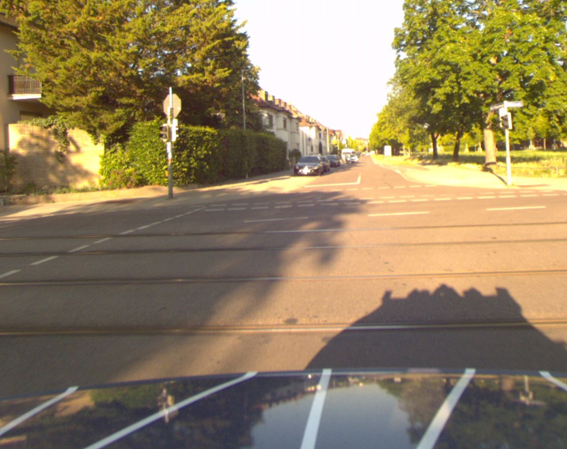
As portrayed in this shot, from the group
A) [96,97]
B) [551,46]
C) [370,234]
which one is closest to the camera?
[370,234]

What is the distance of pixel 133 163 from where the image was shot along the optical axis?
19413 mm

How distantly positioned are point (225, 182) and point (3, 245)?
1531 cm

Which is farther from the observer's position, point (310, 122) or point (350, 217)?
point (310, 122)

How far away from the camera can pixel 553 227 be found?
804 cm

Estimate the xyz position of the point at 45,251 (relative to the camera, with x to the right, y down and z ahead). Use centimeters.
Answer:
(-434, 42, 855)

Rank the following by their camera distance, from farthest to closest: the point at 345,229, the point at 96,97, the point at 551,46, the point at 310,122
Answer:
the point at 310,122
the point at 551,46
the point at 96,97
the point at 345,229

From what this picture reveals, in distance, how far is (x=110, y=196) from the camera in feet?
56.9

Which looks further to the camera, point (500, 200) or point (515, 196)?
point (515, 196)

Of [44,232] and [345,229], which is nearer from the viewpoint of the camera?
[345,229]

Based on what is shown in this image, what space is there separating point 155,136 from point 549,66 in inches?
684

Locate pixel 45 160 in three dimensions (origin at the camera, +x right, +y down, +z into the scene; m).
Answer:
(-10.16, -2.88, 19.33)

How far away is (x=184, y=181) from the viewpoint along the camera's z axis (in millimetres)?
19486

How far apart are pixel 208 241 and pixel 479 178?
15462 mm

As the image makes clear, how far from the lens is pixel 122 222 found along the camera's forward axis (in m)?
12.2

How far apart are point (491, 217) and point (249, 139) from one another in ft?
64.5

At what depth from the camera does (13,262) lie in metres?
7.80

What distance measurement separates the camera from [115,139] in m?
18.9

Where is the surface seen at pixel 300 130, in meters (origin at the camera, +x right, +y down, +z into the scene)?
(2.81, -14.31, 62.89)

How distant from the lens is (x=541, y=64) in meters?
17.6

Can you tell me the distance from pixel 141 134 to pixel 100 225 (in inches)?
317

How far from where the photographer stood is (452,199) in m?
13.6

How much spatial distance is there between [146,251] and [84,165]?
12991 mm
